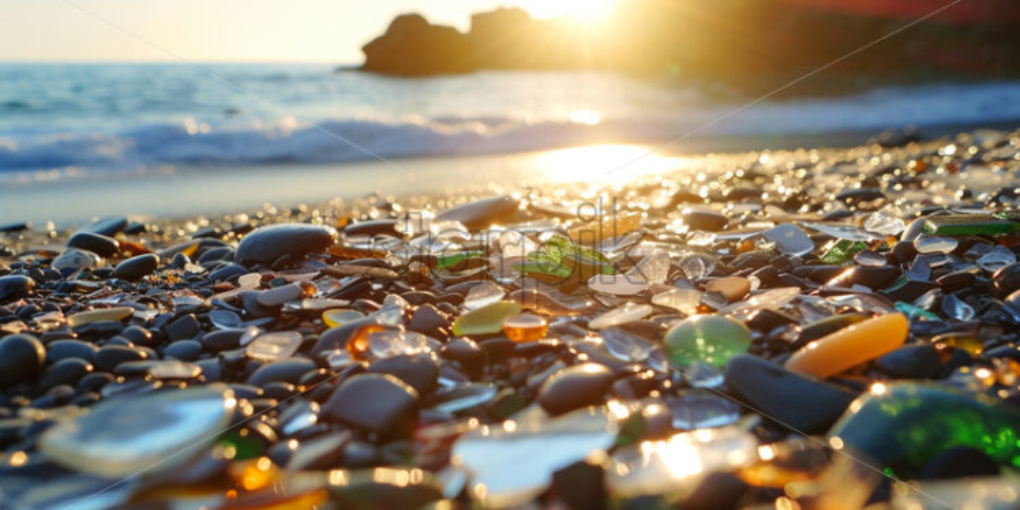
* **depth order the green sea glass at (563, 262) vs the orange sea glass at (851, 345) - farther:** the green sea glass
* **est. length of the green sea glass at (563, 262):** 4.0 centimeters
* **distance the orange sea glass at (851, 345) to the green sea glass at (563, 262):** 12.7 centimeters
